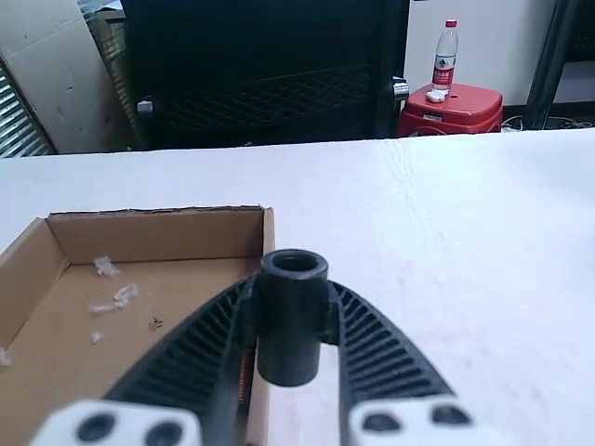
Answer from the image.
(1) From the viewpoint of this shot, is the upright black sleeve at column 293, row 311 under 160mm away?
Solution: Yes.
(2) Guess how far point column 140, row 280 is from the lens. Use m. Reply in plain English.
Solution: The z-distance from the camera to point column 140, row 280 is 0.301m.
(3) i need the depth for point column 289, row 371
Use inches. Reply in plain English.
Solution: Looking through the camera, point column 289, row 371 is about 5.1in away.
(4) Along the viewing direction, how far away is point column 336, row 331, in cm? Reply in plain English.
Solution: Point column 336, row 331 lies at roughly 12.2cm from the camera.
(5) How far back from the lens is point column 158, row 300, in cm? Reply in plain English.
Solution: From the viewpoint of this photo, point column 158, row 300 is 28.3cm away.
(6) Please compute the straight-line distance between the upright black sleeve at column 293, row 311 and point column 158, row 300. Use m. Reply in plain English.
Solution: The real-world distance between the upright black sleeve at column 293, row 311 and point column 158, row 300 is approximately 0.189m.
